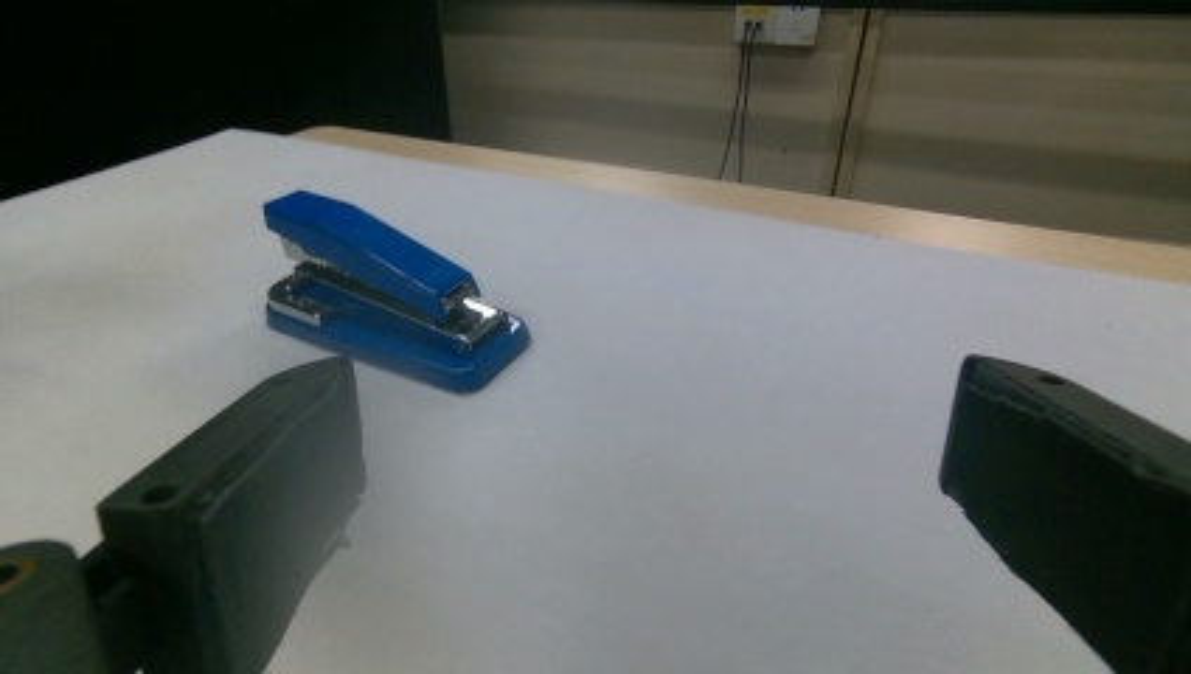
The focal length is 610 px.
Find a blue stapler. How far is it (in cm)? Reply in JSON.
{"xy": [377, 301], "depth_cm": 27.0}
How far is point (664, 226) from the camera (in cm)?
37.6
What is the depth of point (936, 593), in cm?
16.9
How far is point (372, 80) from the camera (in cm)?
114.1
